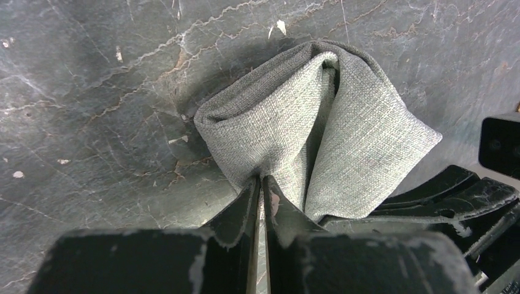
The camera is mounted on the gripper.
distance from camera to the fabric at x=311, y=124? about 13.4 cm
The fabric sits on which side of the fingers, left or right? right
